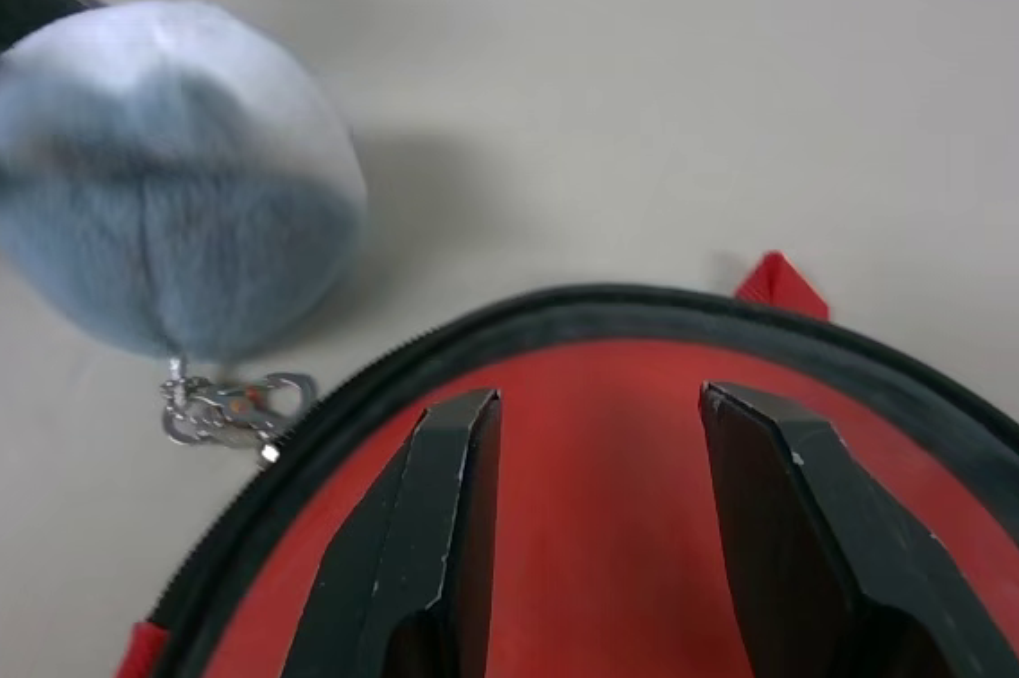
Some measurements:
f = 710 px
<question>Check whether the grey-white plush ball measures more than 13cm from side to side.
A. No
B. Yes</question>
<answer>A. No</answer>
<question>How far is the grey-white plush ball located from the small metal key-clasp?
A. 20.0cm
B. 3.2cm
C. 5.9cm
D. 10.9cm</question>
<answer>C. 5.9cm</answer>
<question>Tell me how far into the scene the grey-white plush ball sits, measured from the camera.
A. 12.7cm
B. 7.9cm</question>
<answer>A. 12.7cm</answer>
